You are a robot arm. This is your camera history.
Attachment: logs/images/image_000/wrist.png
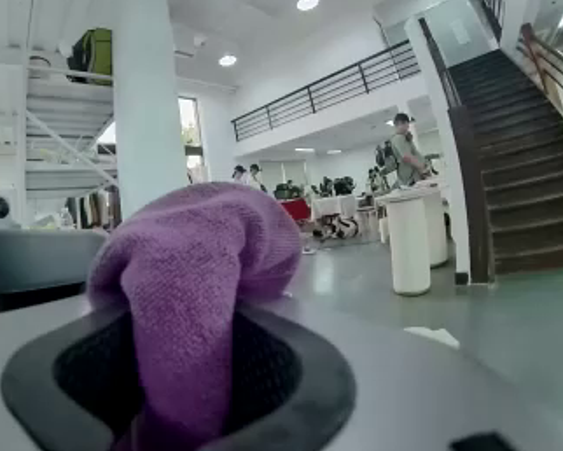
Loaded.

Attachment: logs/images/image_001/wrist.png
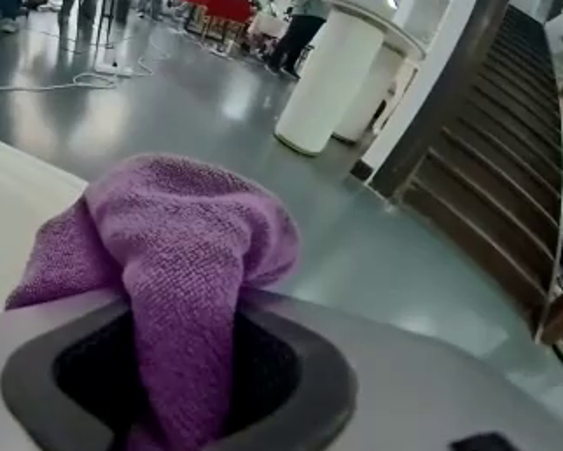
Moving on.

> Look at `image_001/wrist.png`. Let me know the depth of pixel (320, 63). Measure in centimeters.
113 cm.
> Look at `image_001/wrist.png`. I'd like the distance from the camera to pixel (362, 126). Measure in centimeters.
191 cm.
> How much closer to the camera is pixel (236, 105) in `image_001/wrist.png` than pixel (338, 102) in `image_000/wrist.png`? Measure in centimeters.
473 cm.
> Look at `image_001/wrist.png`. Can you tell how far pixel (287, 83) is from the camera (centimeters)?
280 cm.
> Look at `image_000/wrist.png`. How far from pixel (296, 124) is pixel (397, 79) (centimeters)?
281 cm.
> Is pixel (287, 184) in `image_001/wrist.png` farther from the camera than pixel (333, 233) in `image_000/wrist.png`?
No.
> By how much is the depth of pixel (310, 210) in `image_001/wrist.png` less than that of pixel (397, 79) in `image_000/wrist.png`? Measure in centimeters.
438 cm.
